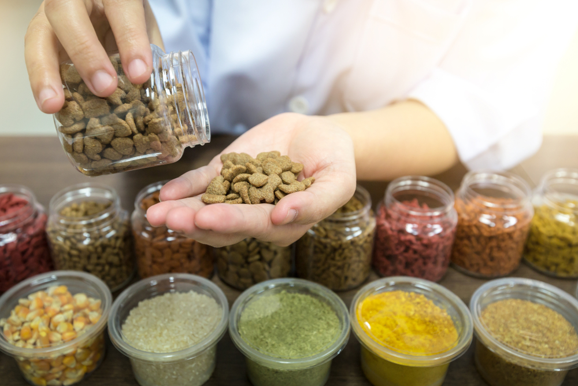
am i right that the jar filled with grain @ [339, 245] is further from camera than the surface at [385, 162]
Nope.
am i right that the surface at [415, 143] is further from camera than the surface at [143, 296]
Yep.
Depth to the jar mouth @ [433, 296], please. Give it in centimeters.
42.0 cm.
